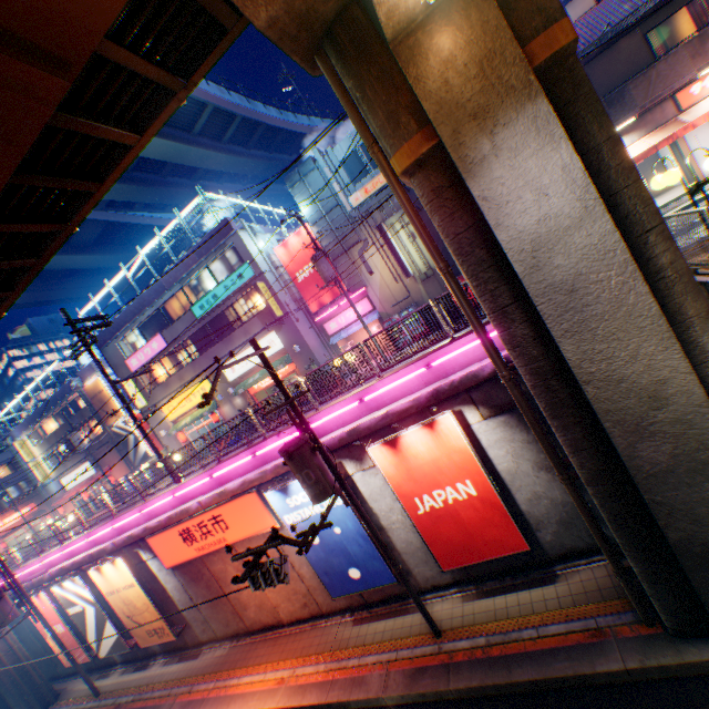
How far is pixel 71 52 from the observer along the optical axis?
15.4ft

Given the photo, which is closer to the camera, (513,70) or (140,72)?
(513,70)

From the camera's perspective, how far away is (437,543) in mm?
10312

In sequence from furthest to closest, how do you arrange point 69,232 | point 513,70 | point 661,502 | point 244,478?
point 244,478 → point 69,232 → point 661,502 → point 513,70

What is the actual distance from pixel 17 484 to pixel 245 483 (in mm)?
55089

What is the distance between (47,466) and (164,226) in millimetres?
30684

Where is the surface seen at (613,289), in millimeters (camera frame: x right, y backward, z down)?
(4179, -5727, -1047)

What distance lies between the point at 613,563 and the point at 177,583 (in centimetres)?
1645

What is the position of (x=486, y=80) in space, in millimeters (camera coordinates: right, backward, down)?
(2060, -5516, -4266)

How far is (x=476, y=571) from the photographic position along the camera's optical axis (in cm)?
1092

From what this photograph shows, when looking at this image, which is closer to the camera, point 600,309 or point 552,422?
point 600,309

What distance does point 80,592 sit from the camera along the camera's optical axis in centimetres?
1683

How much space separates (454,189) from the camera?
6371 millimetres

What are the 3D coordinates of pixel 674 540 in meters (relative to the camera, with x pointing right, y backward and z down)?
(5.79, -6.43, 3.36)

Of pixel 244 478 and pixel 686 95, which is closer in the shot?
pixel 244 478

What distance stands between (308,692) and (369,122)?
50.7ft

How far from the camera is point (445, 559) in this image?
1038 centimetres

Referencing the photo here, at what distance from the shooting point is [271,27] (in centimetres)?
508

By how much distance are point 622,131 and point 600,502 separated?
1685 cm

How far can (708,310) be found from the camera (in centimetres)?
582

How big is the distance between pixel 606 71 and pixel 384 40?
16.0 meters

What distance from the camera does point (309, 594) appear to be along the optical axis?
13.3 metres

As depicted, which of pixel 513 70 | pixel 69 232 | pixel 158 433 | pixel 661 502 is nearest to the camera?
pixel 513 70
